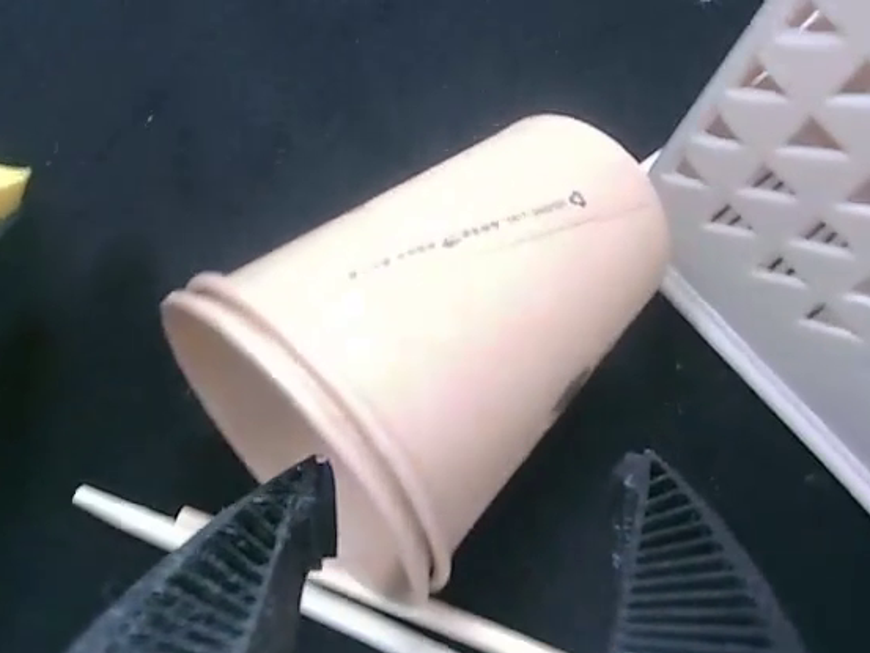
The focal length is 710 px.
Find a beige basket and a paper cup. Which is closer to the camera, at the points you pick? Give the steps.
Beige basket: at (792, 205), depth ≈ 15.5 cm
Paper cup: at (430, 331), depth ≈ 12.2 cm
Compare the depths: 12.2 < 15.5
Answer: paper cup
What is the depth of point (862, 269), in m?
0.15
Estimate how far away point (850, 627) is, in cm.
17.2
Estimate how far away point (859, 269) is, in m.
0.15
